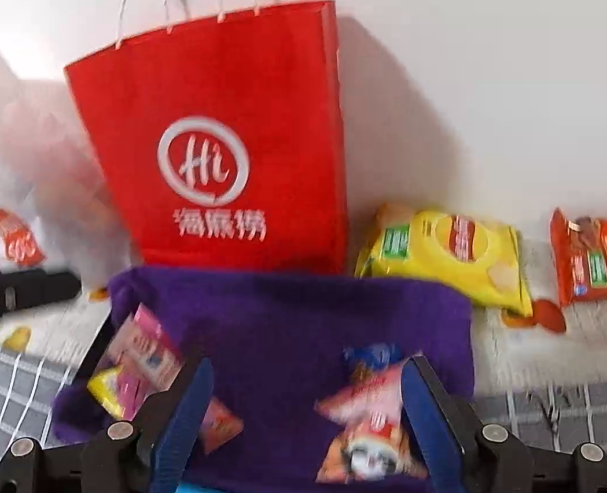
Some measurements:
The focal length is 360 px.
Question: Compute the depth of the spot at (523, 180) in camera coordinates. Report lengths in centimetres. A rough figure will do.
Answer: Around 36 cm.

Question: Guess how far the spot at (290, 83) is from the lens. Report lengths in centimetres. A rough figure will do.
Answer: Around 23 cm.

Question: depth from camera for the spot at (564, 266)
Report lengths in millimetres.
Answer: The spot at (564, 266) sits about 333 mm away.

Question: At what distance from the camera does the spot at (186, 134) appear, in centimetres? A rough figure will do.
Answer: I'd say 27 cm.

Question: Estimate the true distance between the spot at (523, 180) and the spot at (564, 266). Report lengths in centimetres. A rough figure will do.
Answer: About 11 cm.

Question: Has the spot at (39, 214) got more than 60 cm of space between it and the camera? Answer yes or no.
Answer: No

